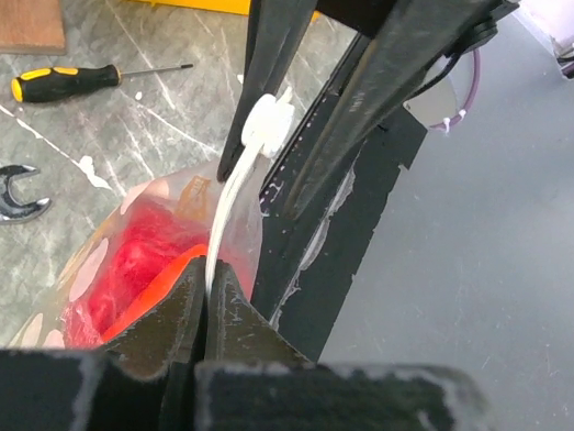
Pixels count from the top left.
Prompt: Distance of the point at (307, 222) from the lens?
1) 142 mm
2) 448 mm
3) 253 mm
Response: 2

Prompt: Between the point at (513, 380) and the point at (307, 222), what's the distance?
1) 623 mm
2) 289 mm
Response: 2

Prompt: Quick one: depth of the point at (513, 380)?
1) 771 mm
2) 530 mm
3) 1122 mm
4) 365 mm
Response: 2

Prompt: How far apart are the point at (270, 309) and the point at (402, 151) in real space, point to point?
1) 1511 mm
2) 822 mm
3) 243 mm
4) 447 mm
Response: 3

Prompt: The point at (344, 339) nearer to the lens than the point at (206, 287)?
1) No
2) Yes
Response: 1

Prompt: Please report the distance between the lens and the point at (270, 309).
1) 744 mm
2) 403 mm
3) 2534 mm
4) 1373 mm
Response: 2

Prompt: For the log: distance between the point at (206, 287) and the point at (344, 339)?
1) 582 mm
2) 339 mm
Response: 2

